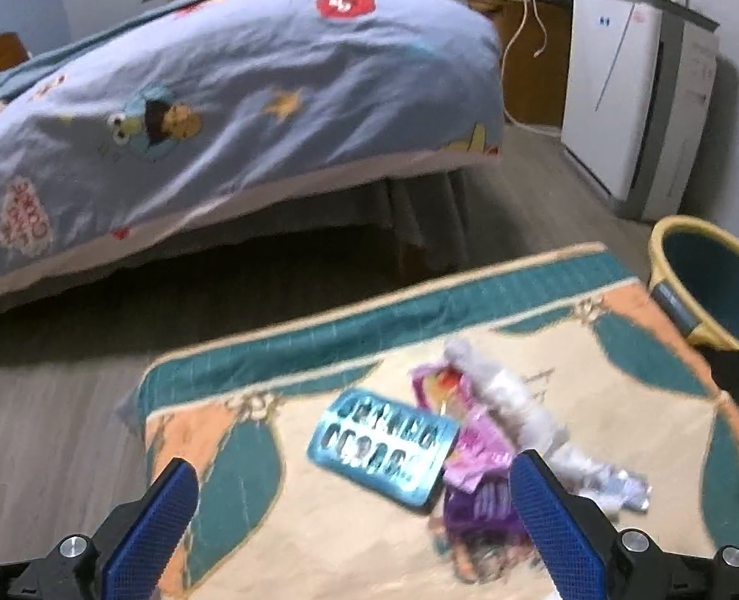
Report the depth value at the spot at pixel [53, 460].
About 506 mm.

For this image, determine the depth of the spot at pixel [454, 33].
About 418 mm.

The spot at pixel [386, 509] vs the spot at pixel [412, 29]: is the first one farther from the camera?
Nope.

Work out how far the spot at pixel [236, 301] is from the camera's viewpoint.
About 743 mm.

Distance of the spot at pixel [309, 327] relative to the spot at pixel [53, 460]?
About 581 mm.

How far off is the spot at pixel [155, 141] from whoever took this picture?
About 491 mm.

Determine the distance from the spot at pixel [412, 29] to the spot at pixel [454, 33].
About 53 mm.

